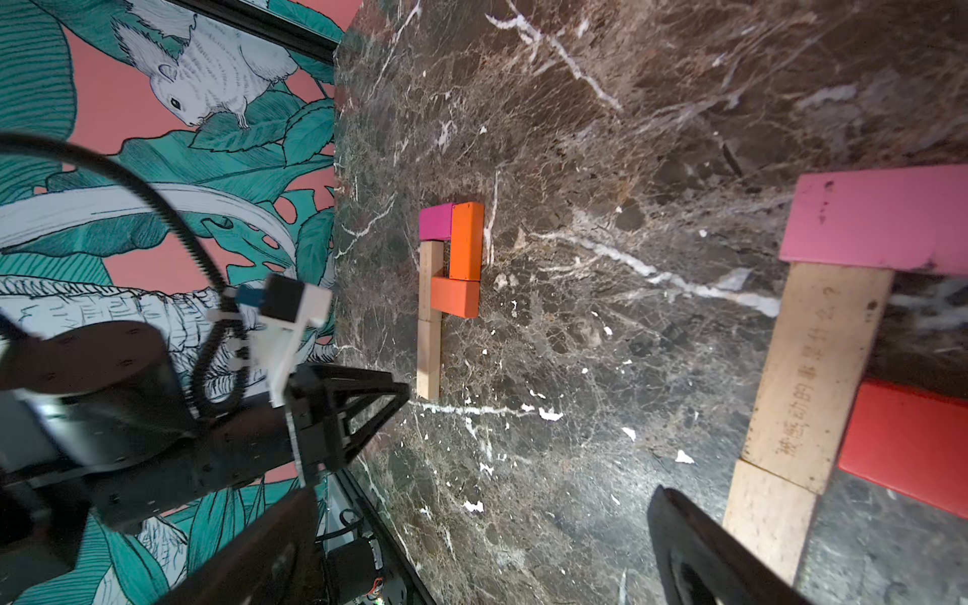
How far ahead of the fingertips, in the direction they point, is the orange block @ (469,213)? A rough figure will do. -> About 22 centimetres.
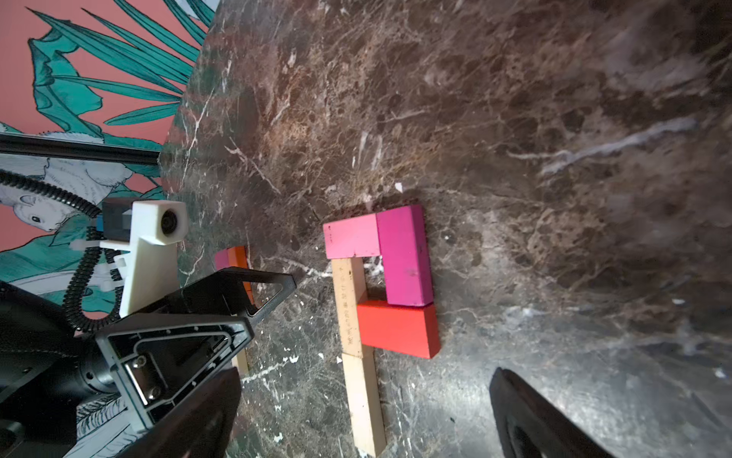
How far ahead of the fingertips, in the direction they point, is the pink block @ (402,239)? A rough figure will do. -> About 9 centimetres.
